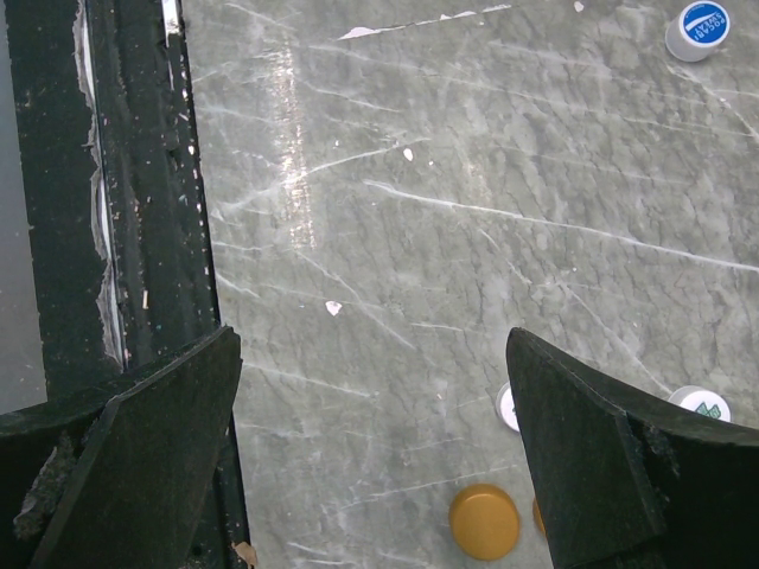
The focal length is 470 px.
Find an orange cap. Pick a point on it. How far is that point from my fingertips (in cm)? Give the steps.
Where the fingertips would meet: pixel (371, 340), depth ≈ 14.9 cm
Orange cap: pixel (485, 523), depth ≈ 26.4 cm
Ahead = object depth − fingertip depth = 26.4 − 14.9 = 11.5 cm
Right of the fingertips ≈ 6.1 cm
Down from the fingertips ≈ 11.9 cm
Total distance = √(ahead² + right² + down²) = √(11.5² + 6.1² + 11.9²) = 17.6 cm
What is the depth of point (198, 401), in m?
0.117
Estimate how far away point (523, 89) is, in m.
0.290
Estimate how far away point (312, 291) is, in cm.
29.0
